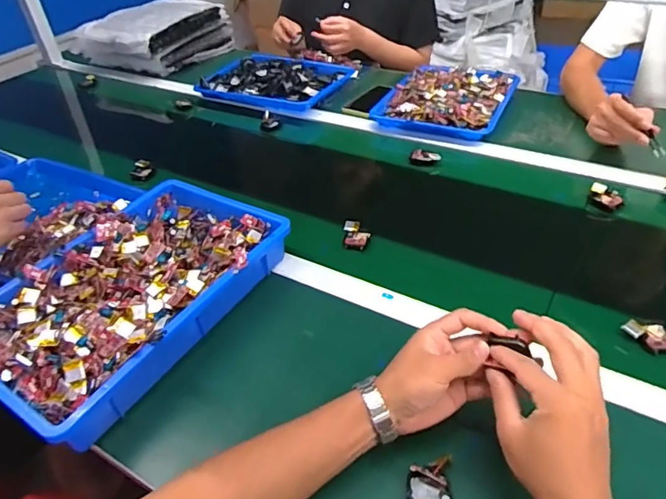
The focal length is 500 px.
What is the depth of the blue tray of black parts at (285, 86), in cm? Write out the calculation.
Edges: (194, 89), (356, 71)
Real size ~ 40.1 cm
Size in the image = sqrt((356 - 194)**2 + (89 - 71)**2) = 163 px
Distance from the camera = focal length * real size / size in the image = 500 * 40.1 / 163 = 123.0 cm
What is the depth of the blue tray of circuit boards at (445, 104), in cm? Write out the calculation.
Edges: (370, 117), (519, 80)
Real size ~ 33.2 cm
Size in the image = sqrt((519 - 370)**2 + (117 - 80)**2) = 154 px
Distance from the camera = focal length * real size / size in the image = 500 * 33.2 / 154 = 107.8 cm
